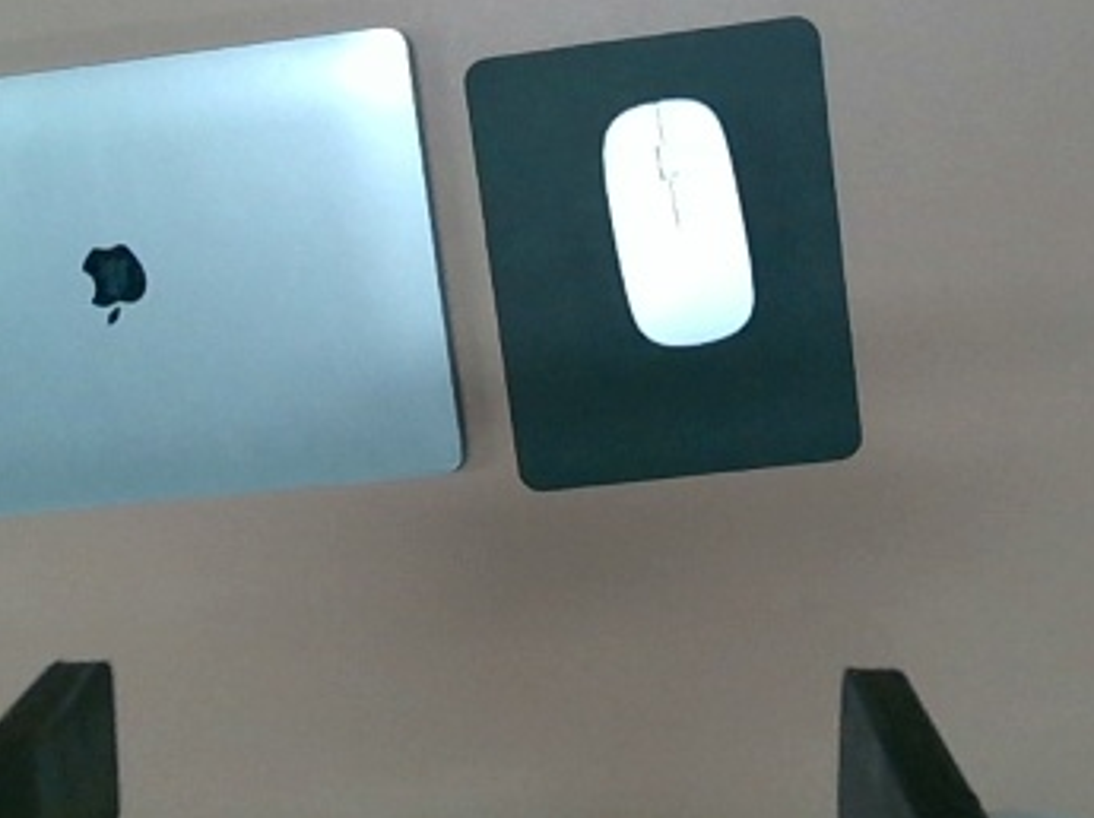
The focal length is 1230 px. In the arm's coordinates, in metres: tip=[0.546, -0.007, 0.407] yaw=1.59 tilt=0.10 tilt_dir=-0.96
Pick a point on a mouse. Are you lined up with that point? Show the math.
Mouse: pixel (677, 223)
Where the gripper would land: (614, 234)
Gap right in the picture ≈ 0.029 m
Gap up in the picture ≈ 0.004 m
Picture right, in the arm's axes = (cos(yaw), sin(yaw)) = (cos(1.59), sin(1.59)) = (-0.019, 1.000)
Picture up, in the arm's axes = (-sin(yaw), cos(yaw)) = (-1.000, -0.019)
Move = gap right × picture right + gap up × picture up = 0.029 × (-0.019, 1.000) + 0.004 × (-1.000, -0.019) = (-0.005, 0.029) m
New position = tip + move = (0.546, -0.007) + (-0.005, 0.029) = (0.541, 0.022) m
Distance to move = √((-0.005)² + 0.029²) = 0.029 m
Lined up (within 0.02 m)? 0.029 ≥ 0.02, so no
